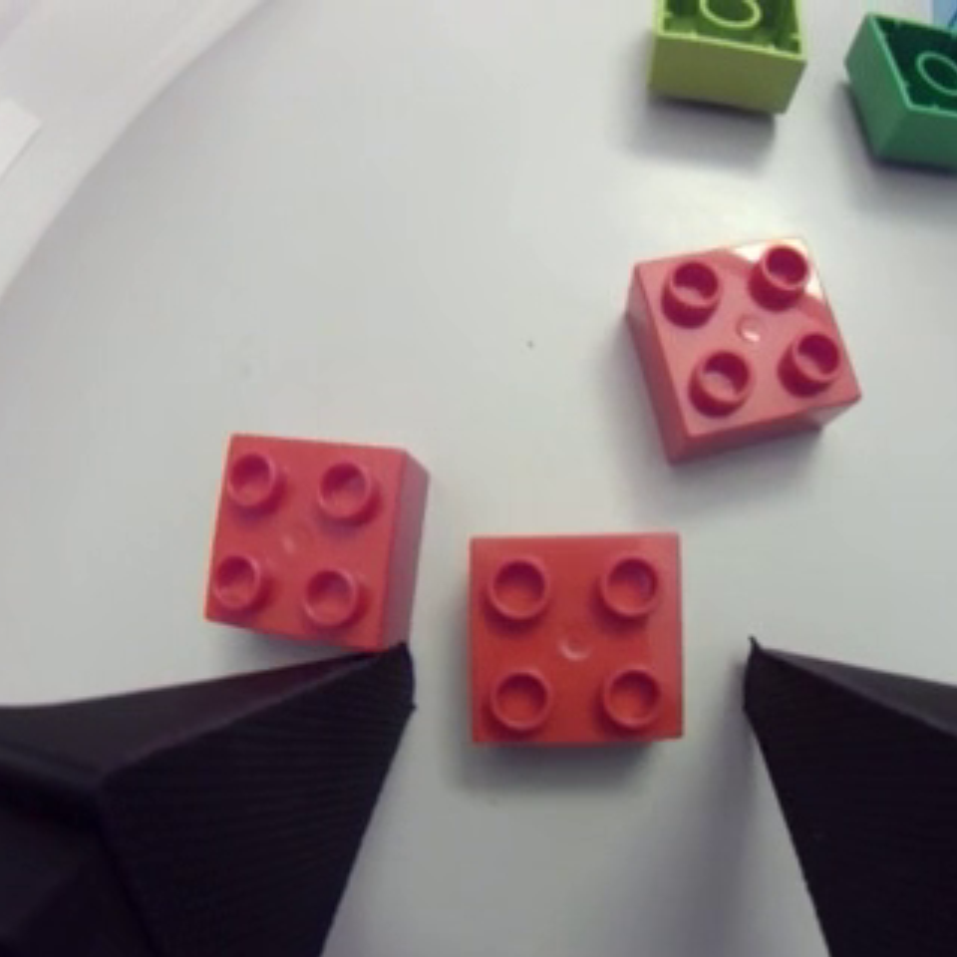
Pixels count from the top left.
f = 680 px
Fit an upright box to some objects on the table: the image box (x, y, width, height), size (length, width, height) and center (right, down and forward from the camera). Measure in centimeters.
1. red toy brick: [206, 434, 222, 215], [3.4, 3.1, 2.0], [-2.7, 1.1, 11.3] cm

